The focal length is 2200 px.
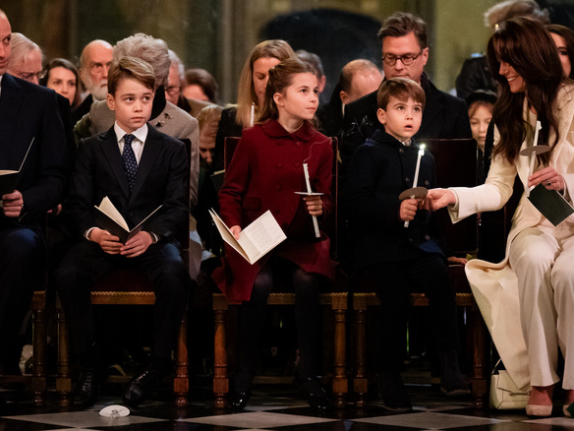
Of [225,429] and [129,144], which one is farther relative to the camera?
[129,144]

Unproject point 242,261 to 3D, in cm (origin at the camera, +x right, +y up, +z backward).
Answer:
(-18, -18, -885)

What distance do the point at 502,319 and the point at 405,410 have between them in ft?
1.85

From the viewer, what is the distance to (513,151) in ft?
29.8

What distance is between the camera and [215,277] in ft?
29.6

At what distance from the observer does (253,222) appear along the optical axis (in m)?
8.76

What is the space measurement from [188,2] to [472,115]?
17.5 ft

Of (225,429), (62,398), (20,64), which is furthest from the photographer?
(20,64)

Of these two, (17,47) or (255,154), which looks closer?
(255,154)

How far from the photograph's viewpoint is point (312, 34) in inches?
671

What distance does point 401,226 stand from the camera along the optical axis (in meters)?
8.90

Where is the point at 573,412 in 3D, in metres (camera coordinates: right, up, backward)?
(0.94, -0.64, -7.21)

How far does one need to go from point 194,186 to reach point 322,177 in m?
1.02

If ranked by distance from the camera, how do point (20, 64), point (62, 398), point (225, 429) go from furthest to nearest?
point (20, 64)
point (62, 398)
point (225, 429)

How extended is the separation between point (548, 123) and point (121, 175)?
5.88 feet

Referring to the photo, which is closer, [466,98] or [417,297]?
[417,297]

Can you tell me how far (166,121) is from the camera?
33.9ft

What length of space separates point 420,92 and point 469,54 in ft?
24.2

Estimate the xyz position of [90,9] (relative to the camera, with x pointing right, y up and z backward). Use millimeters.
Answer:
(-1577, 1657, -17712)

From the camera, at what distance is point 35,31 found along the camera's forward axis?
58.7 feet

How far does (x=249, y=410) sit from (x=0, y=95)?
178 cm

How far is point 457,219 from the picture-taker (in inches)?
351

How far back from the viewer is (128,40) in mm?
10646
